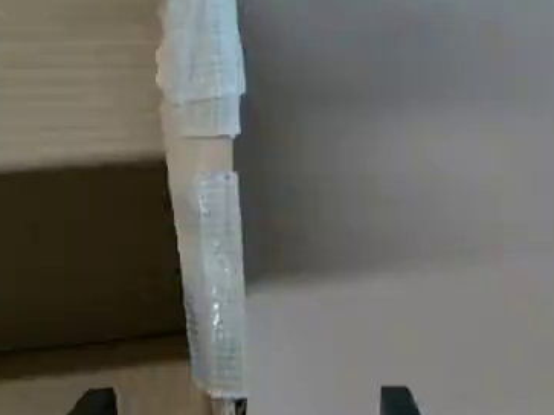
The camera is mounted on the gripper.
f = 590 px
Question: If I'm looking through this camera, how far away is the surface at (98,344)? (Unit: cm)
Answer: About 29.8 cm.

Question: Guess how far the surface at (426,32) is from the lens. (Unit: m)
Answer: About 0.339 m.

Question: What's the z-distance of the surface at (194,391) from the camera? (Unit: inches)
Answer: About 9.2 in.

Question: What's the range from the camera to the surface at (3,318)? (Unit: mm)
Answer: About 293 mm.

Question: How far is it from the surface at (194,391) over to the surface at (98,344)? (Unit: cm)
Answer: About 8.6 cm.

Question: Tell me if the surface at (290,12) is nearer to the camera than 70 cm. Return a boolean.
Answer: True

